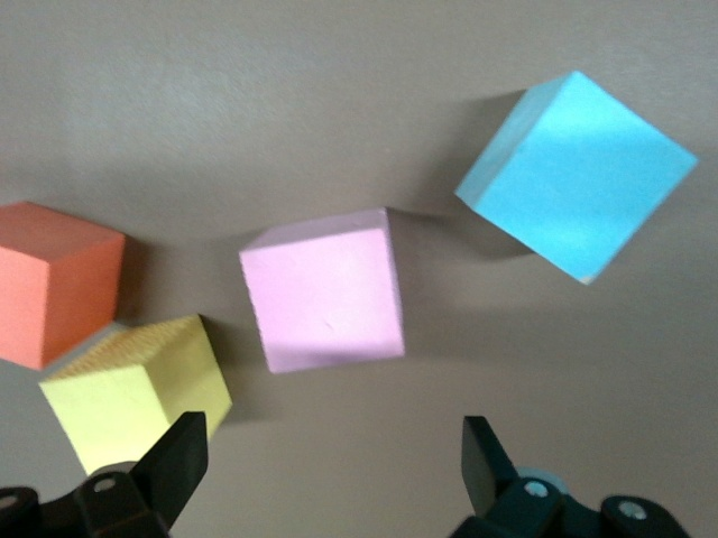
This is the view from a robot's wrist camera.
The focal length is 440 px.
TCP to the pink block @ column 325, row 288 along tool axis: 29 mm
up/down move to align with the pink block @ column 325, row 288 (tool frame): up 53 mm
